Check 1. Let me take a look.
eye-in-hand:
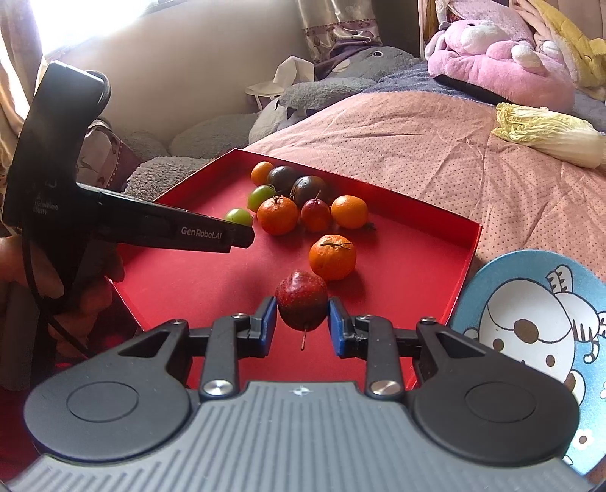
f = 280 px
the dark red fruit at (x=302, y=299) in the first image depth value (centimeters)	13.0
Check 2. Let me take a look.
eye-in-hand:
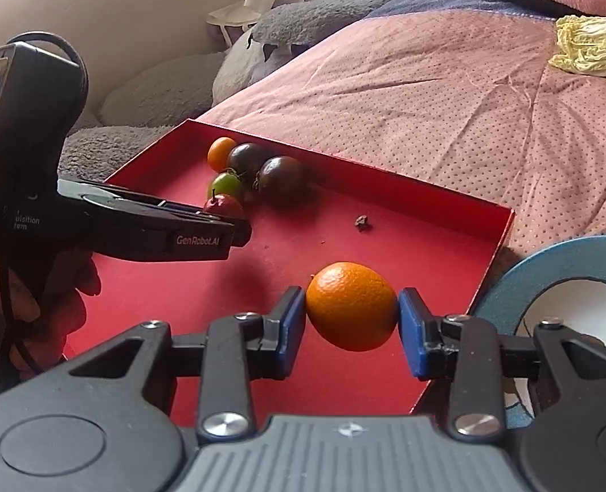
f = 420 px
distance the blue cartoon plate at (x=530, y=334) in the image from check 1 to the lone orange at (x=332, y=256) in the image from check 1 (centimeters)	18.6
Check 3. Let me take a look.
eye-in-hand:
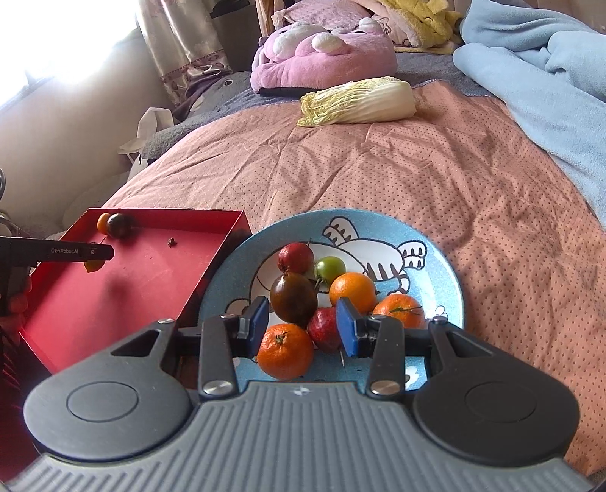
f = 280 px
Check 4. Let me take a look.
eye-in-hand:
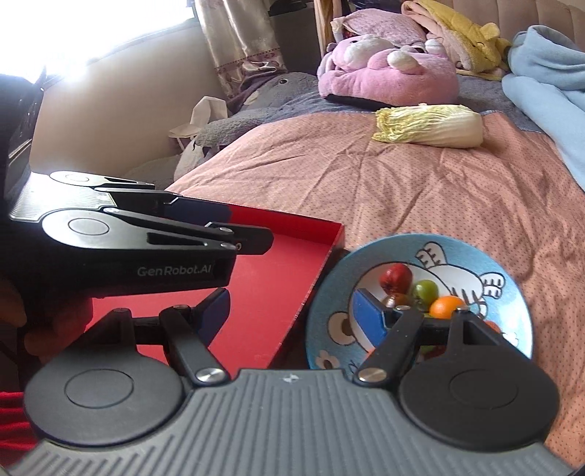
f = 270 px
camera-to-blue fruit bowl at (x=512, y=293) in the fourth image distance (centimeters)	18.7
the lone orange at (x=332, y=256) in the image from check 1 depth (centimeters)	22.1
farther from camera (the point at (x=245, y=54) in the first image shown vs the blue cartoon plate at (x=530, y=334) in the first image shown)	point at (x=245, y=54) in the first image shown
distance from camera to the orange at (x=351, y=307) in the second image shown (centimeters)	13.0
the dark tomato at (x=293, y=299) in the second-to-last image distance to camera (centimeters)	20.2
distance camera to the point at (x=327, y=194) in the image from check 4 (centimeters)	37.5
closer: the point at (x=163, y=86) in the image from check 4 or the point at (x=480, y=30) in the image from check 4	point at (x=480, y=30) in the image from check 4
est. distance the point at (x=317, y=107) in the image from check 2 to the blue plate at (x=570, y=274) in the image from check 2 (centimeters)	30.0
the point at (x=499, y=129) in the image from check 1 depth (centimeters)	35.6
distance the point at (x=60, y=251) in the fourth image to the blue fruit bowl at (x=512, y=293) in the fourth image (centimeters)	30.9
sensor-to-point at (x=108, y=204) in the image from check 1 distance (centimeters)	10.8
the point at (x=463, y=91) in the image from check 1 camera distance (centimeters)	47.8
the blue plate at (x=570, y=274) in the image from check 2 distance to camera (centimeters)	22.7
